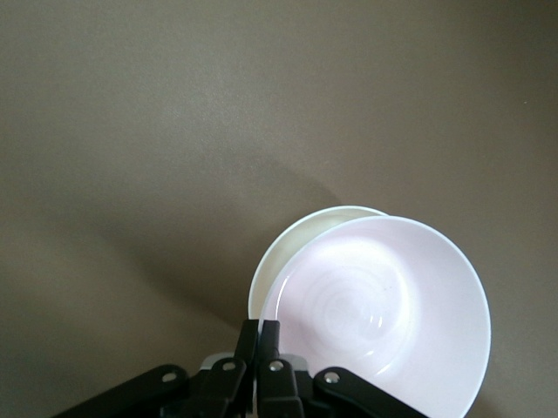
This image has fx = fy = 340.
Identify the one closer to the camera: the spot at [466, 384] or the spot at [471, 132]. Reply in plain English. Closer: the spot at [466, 384]
Find the distance between the spot at [411, 103] and the camera. (in centimeters) Reply in plain English. Somewhere near 24.1 centimetres.
What margin of depth does the spot at [540, 370] have over the spot at [201, 60]? (in centimeters) Reply in plain English. Approximately 7.0 centimetres.
Tell me the distance between the camera and the spot at [532, 200]. (in centimeters) Reply in plain English. About 26.6 centimetres from the camera.
Is the spot at [109, 250] more distant from the camera than 30 centimetres? Answer yes or no. no
how far is the spot at [471, 132] from the spot at [540, 370] in real life
(in centimeters) Reply in plain English. My estimate is 21.2 centimetres.
If I drew a straight line from the spot at [532, 200] to the spot at [411, 103], how long would it be? (in centimeters) Reply in plain English. Straight line: 12.9 centimetres.
